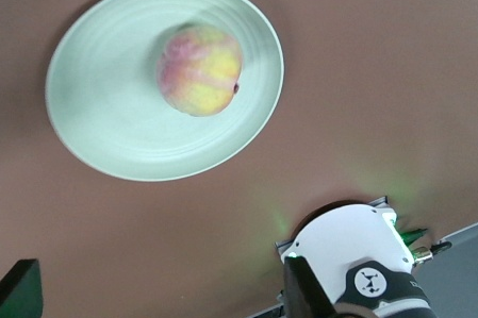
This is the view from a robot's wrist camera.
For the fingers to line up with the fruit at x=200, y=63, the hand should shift 2 centimeters to the right.
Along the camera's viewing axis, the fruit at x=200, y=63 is 33 centimeters out.
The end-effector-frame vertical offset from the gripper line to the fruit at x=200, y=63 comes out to 8 centimeters up.
